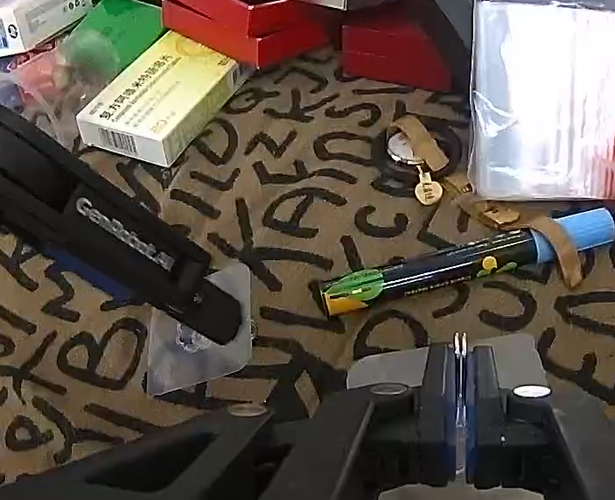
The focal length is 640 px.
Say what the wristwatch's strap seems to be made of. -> The strap seems to be made of brown leather or a similar material.
Tell me how far into the scene the spot at pixel (394, 296) sits, measured from the camera. A rough figure will do. Don't use digits. -> twenty-eight centimetres
Give me the range from the camera to the spot at pixel (143, 365). A rough figure will do. Don't use digits. -> twenty-eight centimetres
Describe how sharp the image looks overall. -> Somewhat soft and grainy
Give me the range from the camera to the spot at pixel (570, 228). A rough figure will do. Don't use digits. -> twenty-eight centimetres
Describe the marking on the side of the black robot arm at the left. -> White lettering
